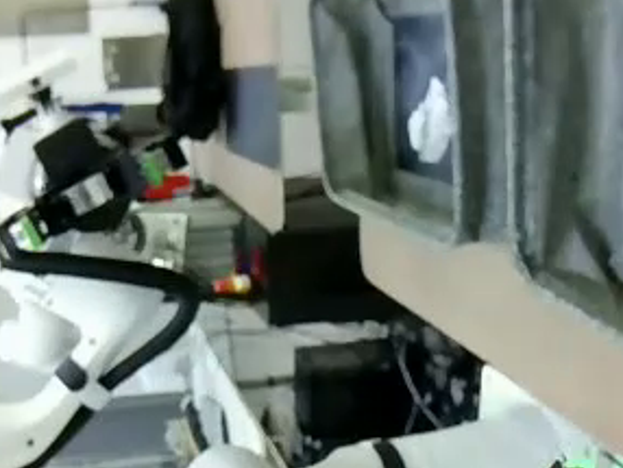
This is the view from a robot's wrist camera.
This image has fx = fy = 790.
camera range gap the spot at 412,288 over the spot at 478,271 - 146 mm
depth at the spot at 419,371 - 2901 mm
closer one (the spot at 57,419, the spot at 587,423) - the spot at 587,423
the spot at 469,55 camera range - 558 mm
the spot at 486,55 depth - 562 mm
